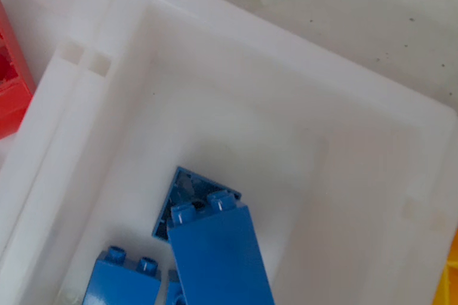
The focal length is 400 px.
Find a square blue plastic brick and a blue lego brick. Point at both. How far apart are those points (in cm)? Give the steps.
Square blue plastic brick: at (217, 256), depth ≈ 14.9 cm
Blue lego brick: at (122, 292), depth ≈ 18.3 cm
Difference in the image plane ≈ 4.8 cm
Depth difference = 18.3 - 14.9 = 3.4 cm
Total distance = √(difference in the image plane² + depth difference²) = √(4.8² + 3.4²) = 5.9 cm
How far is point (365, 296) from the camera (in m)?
0.129
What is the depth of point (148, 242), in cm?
20.1
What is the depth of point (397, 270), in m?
0.130
